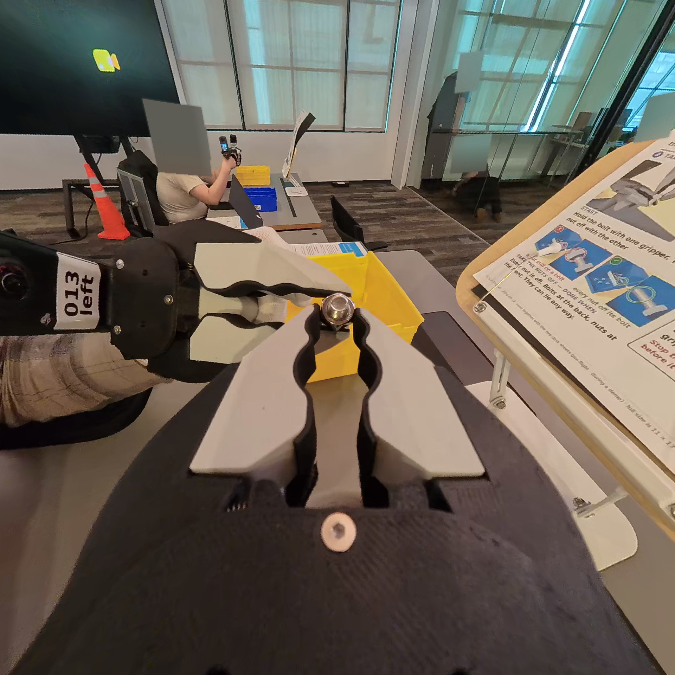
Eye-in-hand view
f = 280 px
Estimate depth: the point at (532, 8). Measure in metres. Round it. 3.95
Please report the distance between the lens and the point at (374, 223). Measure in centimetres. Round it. 378
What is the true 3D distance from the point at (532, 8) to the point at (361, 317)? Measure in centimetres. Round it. 655
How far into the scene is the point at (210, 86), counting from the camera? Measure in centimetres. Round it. 383
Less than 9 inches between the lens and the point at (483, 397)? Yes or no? No.
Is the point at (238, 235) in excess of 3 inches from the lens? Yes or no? Yes.
